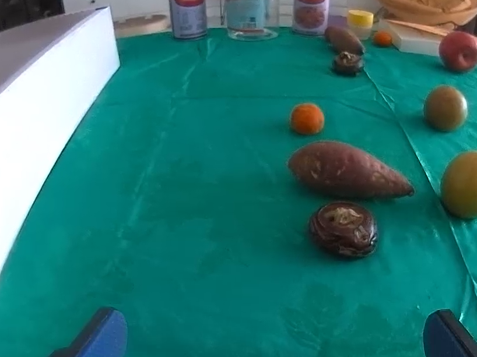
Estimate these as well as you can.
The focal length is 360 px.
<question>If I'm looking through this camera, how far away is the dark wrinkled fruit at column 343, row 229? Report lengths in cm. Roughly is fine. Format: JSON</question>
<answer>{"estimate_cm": 22}</answer>
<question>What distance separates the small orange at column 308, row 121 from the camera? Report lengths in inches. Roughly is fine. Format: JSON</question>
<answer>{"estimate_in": 13}</answer>
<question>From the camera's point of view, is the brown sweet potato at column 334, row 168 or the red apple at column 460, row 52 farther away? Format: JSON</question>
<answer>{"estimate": "red apple"}</answer>
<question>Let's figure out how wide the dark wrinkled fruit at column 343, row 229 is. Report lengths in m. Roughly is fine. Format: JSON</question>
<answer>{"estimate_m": 0.04}</answer>
